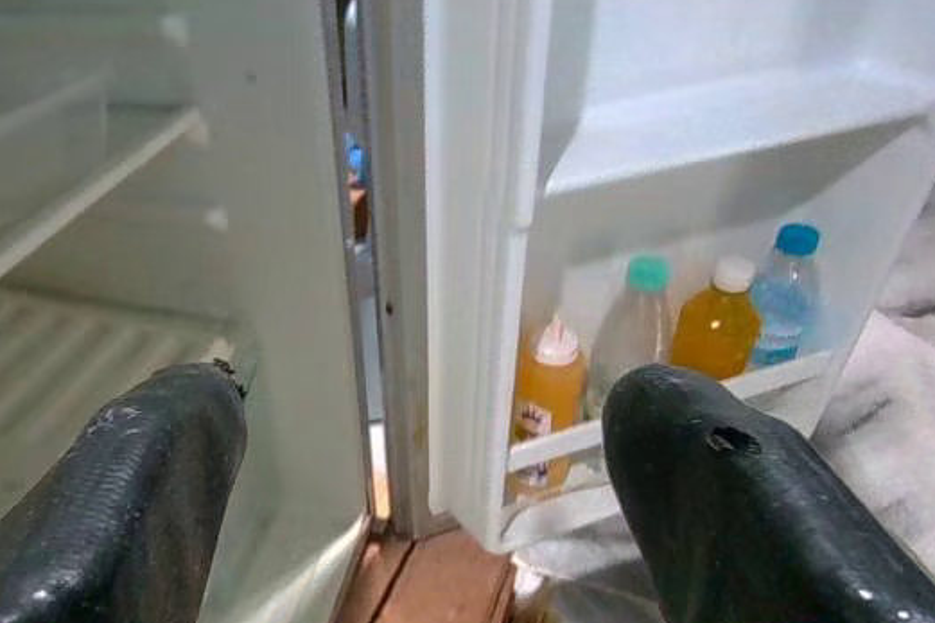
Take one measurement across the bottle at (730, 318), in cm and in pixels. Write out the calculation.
Real size ≈ 6.5 cm
Opposite edges: (685, 304), (760, 328)
Size in pixels = √((760 − 685)² + (328 − 304)²) = 79 px
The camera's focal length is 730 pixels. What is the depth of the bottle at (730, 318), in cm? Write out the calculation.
Depth = focal length × real size / size in pixels = 730 × 6.5 / 79 = 60.1 cm
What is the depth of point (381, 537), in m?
0.730
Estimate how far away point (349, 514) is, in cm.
69.6
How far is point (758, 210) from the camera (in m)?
0.563
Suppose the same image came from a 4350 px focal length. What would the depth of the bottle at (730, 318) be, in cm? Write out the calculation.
Depth = focal length × real size / size in pixels = 4350 × 6.5 / 79 = 357.9 cm
